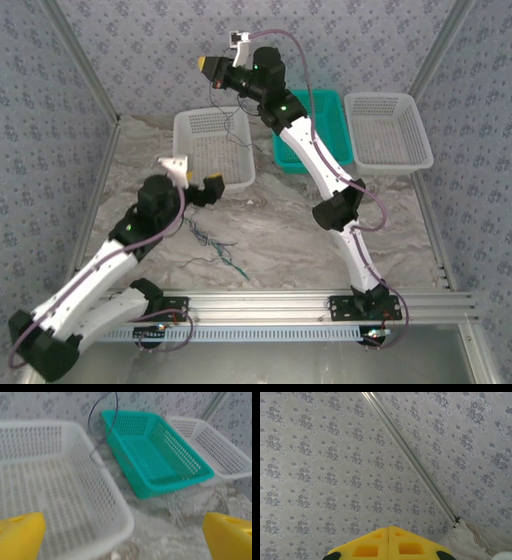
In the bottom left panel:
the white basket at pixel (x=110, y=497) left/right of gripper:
left
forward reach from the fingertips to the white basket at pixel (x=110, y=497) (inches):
8
